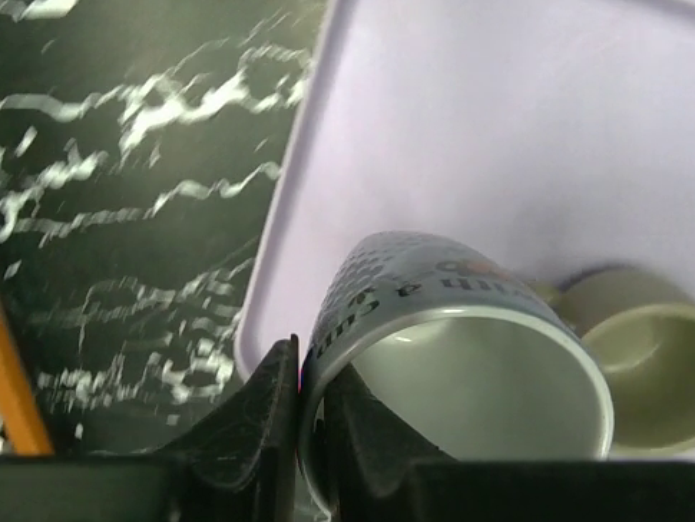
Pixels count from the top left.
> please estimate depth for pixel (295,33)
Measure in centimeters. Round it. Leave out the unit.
23
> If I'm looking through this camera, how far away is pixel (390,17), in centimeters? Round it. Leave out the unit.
22
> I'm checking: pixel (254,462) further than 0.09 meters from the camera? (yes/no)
no
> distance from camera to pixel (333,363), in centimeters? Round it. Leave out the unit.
11
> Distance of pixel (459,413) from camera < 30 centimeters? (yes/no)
yes
